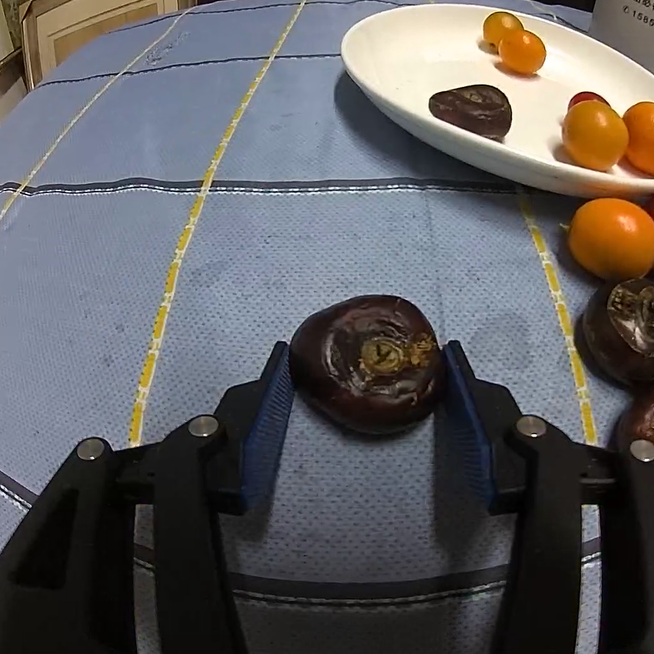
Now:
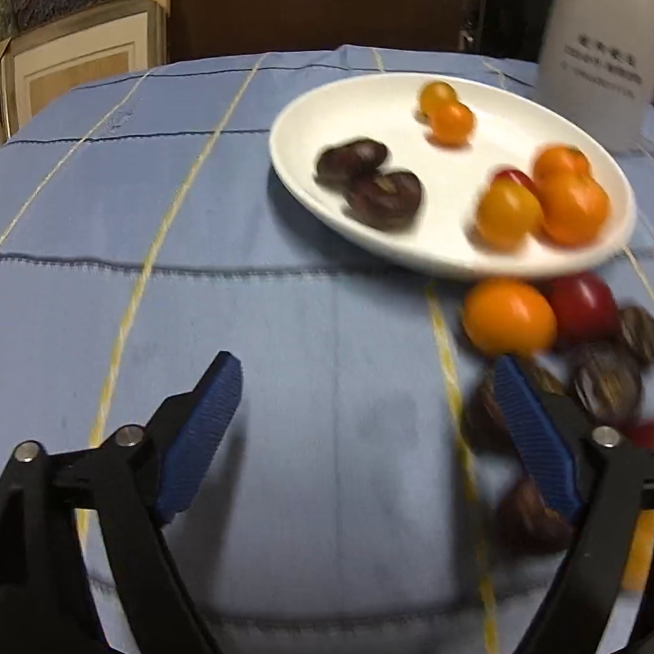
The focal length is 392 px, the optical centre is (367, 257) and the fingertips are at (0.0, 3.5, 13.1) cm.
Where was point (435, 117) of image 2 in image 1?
[504, 45]
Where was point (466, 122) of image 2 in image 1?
[537, 51]
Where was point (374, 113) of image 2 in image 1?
[440, 39]
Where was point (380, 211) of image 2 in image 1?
[471, 123]
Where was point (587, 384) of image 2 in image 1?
out of view
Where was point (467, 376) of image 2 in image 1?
[574, 295]
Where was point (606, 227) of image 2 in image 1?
out of view
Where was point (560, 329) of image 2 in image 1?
out of view
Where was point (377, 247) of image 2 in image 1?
[475, 156]
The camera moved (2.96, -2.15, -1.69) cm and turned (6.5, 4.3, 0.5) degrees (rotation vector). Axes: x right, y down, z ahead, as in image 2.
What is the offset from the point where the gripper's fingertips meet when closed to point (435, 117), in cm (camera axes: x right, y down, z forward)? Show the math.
Match in image 1: (504, 45)
Lens distortion: too large to triangulate
Depth ≈ 28.9 cm
Right of the camera ≈ 5.4 cm
Down from the camera ≈ -10.9 cm
Offset = (right, down, depth) − fingertips = (5.4, -10.9, 28.9) − (0.0, 3.5, 13.1) = (5.4, -14.4, 15.8) cm
Would the fingertips close on that exact spot? no
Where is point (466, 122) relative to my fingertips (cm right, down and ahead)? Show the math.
Match in image 1: (537, 51)
Lens distortion: too large to triangulate
Depth ≈ 28.3 cm
Right of the camera ≈ 7.7 cm
Down from the camera ≈ -10.4 cm
Offset = (right, down, depth) − fingertips = (7.7, -10.4, 28.3) − (0.0, 3.5, 13.1) = (7.7, -13.9, 15.2) cm
Would the fingertips close on that exact spot? no
